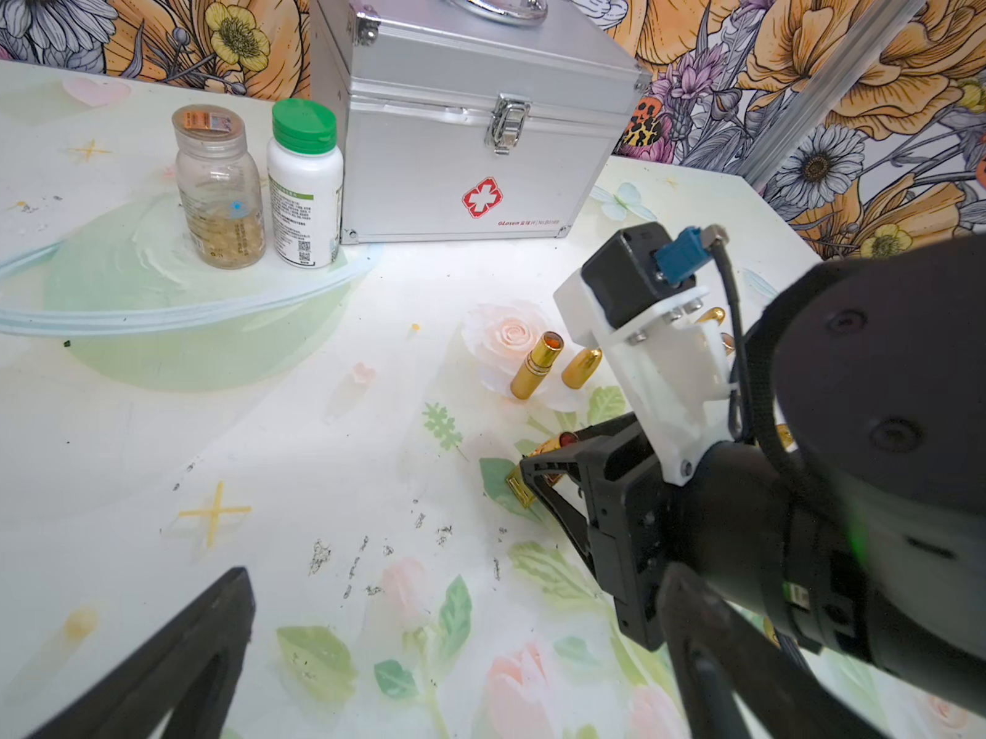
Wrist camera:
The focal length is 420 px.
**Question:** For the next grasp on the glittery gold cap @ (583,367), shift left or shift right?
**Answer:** right

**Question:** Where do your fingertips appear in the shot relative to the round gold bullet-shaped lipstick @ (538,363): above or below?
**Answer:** below

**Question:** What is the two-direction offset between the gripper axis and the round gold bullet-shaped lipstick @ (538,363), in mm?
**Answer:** 54 millimeters right / 49 millimeters down

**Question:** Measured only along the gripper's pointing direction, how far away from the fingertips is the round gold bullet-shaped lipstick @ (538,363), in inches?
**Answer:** approximately 7.9 inches

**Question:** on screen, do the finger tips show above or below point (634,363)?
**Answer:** below

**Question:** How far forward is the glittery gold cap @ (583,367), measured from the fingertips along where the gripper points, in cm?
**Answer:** approximately 23.2 centimeters

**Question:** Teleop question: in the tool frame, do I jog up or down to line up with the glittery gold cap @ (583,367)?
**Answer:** down

